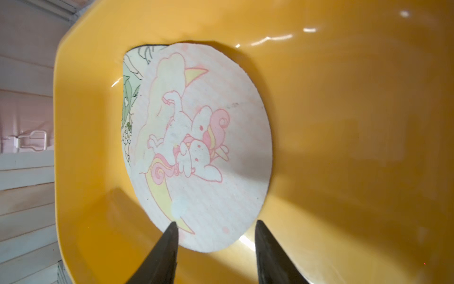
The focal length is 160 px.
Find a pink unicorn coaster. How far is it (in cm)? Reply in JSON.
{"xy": [201, 161], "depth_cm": 13.5}
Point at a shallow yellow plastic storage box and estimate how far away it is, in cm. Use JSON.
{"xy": [347, 66], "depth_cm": 8.6}
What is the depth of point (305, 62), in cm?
9.8
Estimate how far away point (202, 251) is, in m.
0.148
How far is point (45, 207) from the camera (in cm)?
46.7
